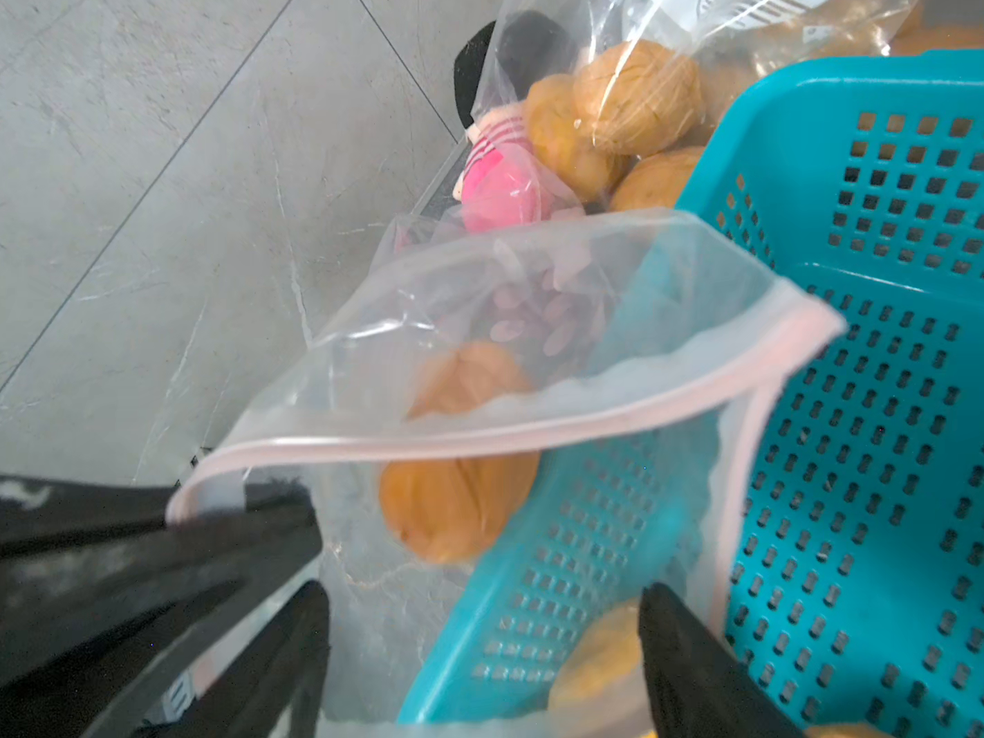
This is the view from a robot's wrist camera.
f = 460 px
Aim at the potato near (636, 90) image vertical direction = up
end effector to the basket near (954, 600) axial = 6.9 cm
the potato near (636, 90) left/right from fingers = 7.2 cm right
the basket near (954, 600) lateral offset from jaws = 19.6 cm right
